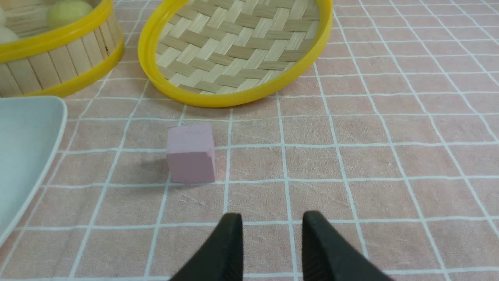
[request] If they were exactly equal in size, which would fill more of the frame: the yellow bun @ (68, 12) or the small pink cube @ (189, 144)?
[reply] the small pink cube
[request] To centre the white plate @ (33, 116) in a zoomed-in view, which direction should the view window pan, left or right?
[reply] left
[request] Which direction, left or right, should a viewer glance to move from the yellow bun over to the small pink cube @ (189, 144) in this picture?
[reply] right
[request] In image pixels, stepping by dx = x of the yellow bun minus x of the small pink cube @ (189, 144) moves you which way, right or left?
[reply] left
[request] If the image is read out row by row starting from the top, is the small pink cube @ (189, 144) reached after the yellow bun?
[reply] yes
